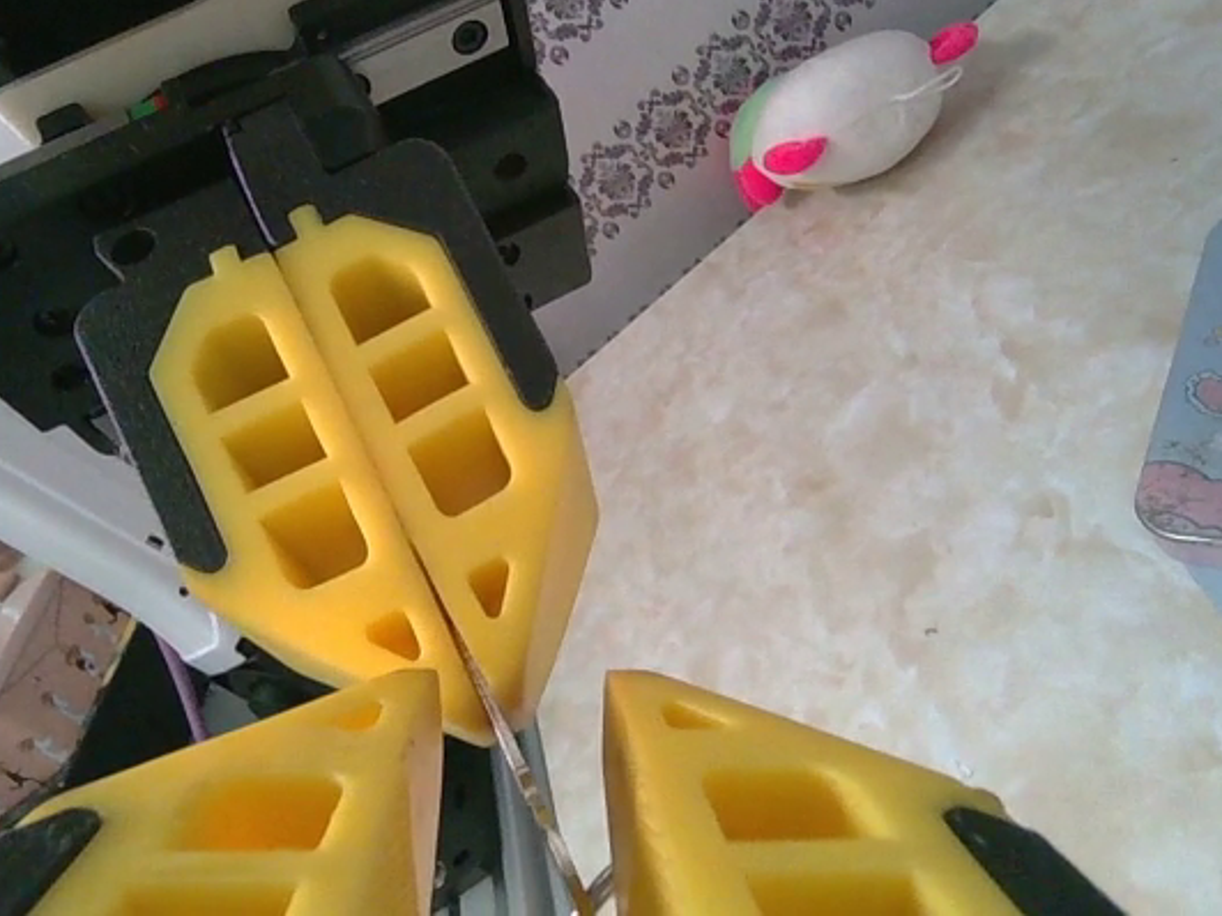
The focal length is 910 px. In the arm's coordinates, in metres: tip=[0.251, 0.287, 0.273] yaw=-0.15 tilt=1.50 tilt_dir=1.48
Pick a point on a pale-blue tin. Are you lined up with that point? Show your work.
Pale-blue tin: pixel (1213, 420)
Where the gripper would land if lowered vertically: below the image
Offset right in the image ≈ 0.108 m
Offset up in the image ≈ 0.152 m
Image right, in the arm's axes = (cos(yaw), sin(yaw)) = (cos(-0.15), sin(-0.15)) = (0.989, -0.149)
Image up, in the arm's axes = (-sin(yaw), cos(yaw)) = (0.149, 0.989)
Move = offset right * image right + offset up * image up = 0.108 * (0.989, -0.149) + 0.152 * (0.149, 0.989) = (0.129, 0.134) m
Target = tip + move = (0.251, 0.287) + (0.129, 0.134) = (0.380, 0.421) m
Length of the move = sqrt(0.129^2 + 0.134^2) = 0.186 m
Lined up (within 0.02 m)? 0.186 >= 0.02, so no
